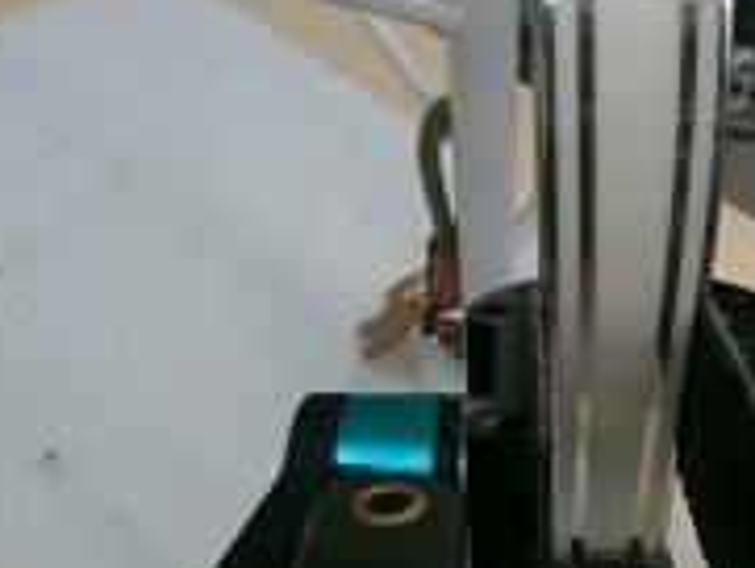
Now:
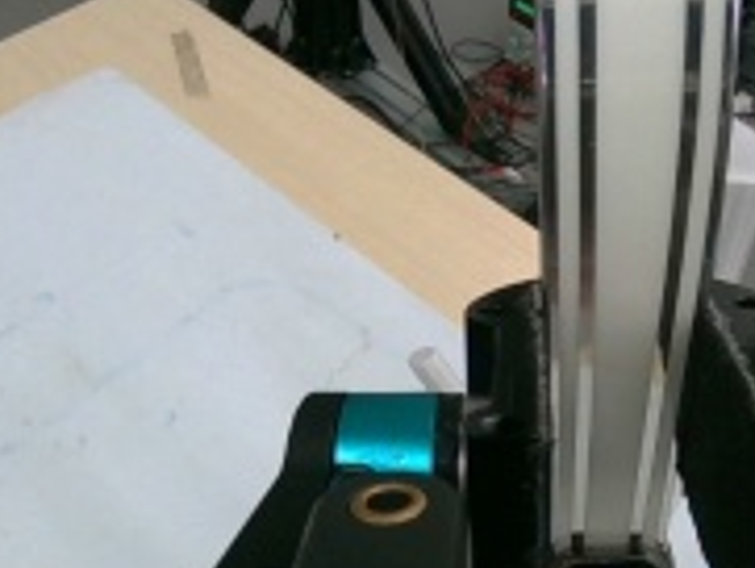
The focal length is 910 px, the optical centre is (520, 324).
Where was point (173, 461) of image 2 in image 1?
[200, 225]
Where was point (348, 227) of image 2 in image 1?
[349, 73]
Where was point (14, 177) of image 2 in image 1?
[73, 32]
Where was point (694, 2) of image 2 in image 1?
moved
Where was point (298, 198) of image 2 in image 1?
[307, 52]
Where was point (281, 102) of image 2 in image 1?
out of view
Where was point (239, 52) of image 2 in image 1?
out of view
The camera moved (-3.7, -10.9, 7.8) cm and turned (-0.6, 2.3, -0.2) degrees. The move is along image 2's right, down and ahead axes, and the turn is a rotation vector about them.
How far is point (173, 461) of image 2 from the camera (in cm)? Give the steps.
Same point in image 1: (200, 225)
Lens distortion: small
With the camera's turn undone = (200, 225) rotated by (0.6, -2.3, 0.2) degrees = (158, 213)
Shift in y = 213 − 461 = -248 px
Pixels from centre = 213 − 324 = -111 px
Depth = (focal length × move down − pixels from centre × move ahead) ÷ shift = (910 × (-10.9) − (-111) × 7.8) ÷ (-248) = (-9919 − (-865.8)) ÷ (-248) = -9053.2 ÷ (-248) = 36.5 cm
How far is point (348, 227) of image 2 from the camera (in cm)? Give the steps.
Same point in image 1: (349, 73)
Lens distortion: small
With the camera's turn undone = (349, 73) rotated by (0.6, -2.3, 0.2) degrees = (311, 60)
Shift in y = 60 − 227 = -167 px
Pixels from centre = 60 − 324 = -264 px
Depth = (focal length × move down − pixels from centre × move ahead) ÷ shift = (910 × (-10.9) − (-264) × 7.8) ÷ (-167) = (-9919 − (-2059.2)) ÷ (-167) = -7859.8 ÷ (-167) = 47.1 cm
